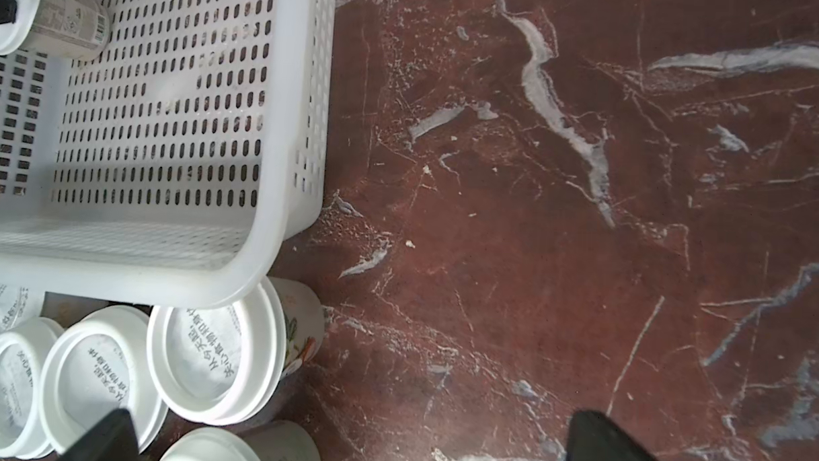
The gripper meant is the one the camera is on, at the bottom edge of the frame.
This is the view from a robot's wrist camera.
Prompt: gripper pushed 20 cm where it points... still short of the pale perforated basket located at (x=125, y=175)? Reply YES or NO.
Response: YES

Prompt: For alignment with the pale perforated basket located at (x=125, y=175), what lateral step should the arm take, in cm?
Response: Left 17.6 cm

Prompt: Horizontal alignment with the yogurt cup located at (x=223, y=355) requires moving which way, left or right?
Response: Left

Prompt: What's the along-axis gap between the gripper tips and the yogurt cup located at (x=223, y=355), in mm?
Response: 96 mm

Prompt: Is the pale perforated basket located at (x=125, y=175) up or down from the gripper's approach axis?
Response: Down

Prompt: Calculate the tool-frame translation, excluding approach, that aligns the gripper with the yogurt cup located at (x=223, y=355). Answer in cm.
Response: Left 6.2 cm, down 8.2 cm

